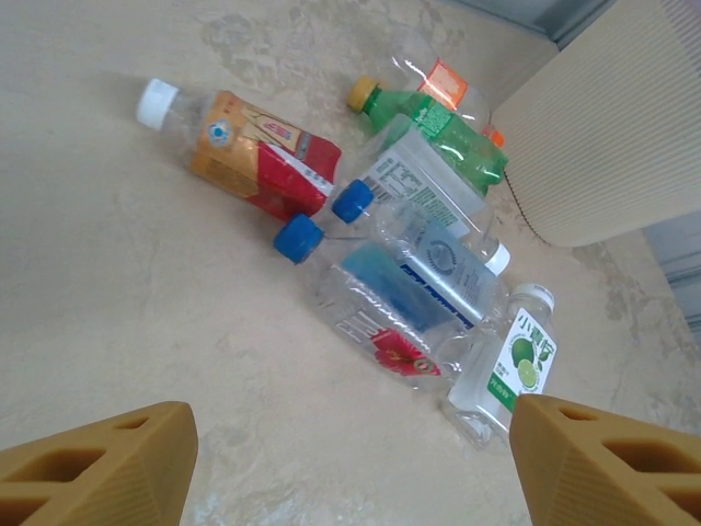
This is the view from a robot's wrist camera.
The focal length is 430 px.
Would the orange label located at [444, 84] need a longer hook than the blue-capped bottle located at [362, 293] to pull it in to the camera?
yes
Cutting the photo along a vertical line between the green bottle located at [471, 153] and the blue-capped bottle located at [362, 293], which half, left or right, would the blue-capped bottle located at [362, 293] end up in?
left
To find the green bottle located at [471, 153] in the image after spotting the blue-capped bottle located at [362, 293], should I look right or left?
right
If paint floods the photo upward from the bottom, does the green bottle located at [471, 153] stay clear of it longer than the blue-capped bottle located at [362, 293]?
yes
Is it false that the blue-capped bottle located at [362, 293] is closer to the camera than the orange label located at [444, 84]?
no
